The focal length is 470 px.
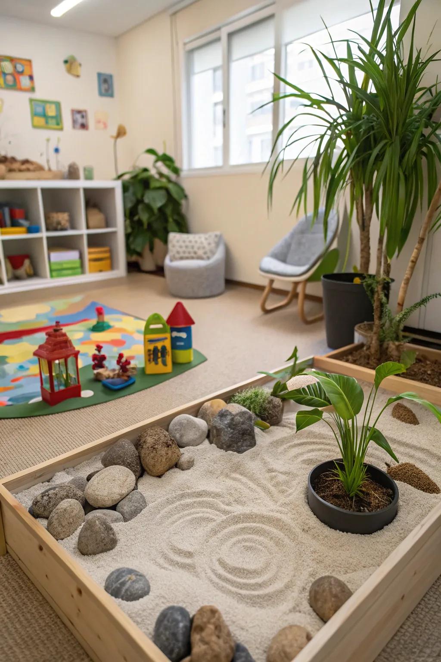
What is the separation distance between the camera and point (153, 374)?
2.36 meters

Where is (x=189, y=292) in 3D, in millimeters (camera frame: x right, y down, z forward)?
(-268, -328, 4004)

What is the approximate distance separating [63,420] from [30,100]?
413 centimetres

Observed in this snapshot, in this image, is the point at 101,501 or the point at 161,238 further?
the point at 161,238

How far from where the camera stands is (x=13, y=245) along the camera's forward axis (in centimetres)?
457

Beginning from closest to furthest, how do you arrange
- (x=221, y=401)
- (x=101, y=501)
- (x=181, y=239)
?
1. (x=101, y=501)
2. (x=221, y=401)
3. (x=181, y=239)

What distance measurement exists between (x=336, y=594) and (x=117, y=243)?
163 inches

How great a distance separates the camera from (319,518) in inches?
49.6

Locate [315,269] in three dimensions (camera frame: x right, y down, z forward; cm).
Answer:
(65, -42, 318)

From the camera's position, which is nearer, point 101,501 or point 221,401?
point 101,501

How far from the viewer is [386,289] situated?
238 centimetres

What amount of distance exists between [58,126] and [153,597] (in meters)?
5.09

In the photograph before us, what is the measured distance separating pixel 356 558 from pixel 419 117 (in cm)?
181

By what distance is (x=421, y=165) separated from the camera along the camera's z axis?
2408 millimetres

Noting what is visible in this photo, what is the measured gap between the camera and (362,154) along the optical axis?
2207 mm

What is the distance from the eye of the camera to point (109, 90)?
532 centimetres

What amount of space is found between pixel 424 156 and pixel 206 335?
156 cm

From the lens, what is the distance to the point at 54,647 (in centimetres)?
100

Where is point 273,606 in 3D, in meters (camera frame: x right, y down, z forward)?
(0.12, 0.60, 1.01)

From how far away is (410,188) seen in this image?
2.16 metres

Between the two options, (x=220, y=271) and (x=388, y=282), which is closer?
(x=388, y=282)

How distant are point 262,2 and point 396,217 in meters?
2.73

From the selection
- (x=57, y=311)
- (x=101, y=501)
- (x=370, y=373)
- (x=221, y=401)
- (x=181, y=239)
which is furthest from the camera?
(x=181, y=239)
